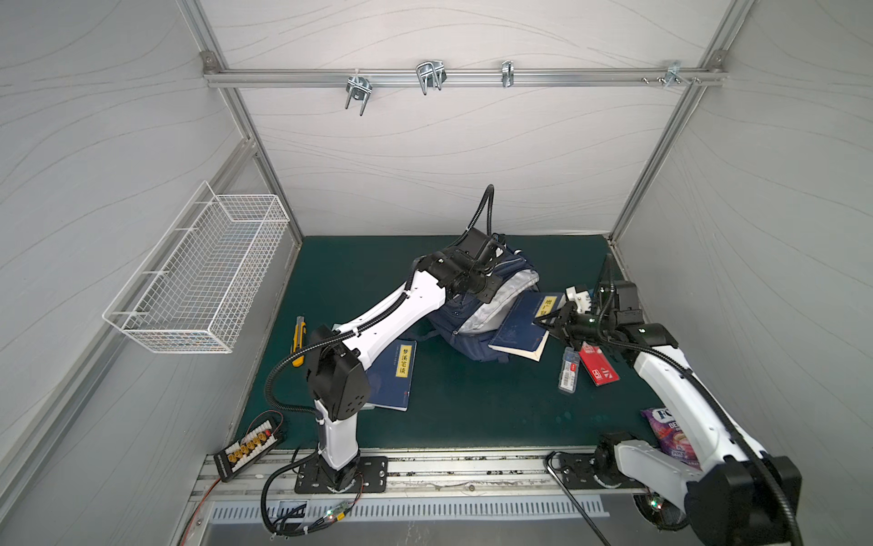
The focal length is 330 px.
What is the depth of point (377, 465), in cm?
76.1
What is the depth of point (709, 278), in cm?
82.9
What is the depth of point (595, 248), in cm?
123.5
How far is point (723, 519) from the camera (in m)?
0.404
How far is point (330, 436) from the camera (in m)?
0.560
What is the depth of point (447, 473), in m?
0.768
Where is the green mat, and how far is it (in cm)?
(323, 267), 115.9 cm
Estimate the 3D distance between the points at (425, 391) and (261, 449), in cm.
40.1
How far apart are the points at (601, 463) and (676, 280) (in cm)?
47.2
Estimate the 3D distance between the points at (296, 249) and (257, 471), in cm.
73.5
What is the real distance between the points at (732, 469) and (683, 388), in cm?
11.3
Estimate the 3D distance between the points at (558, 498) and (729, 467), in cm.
43.2
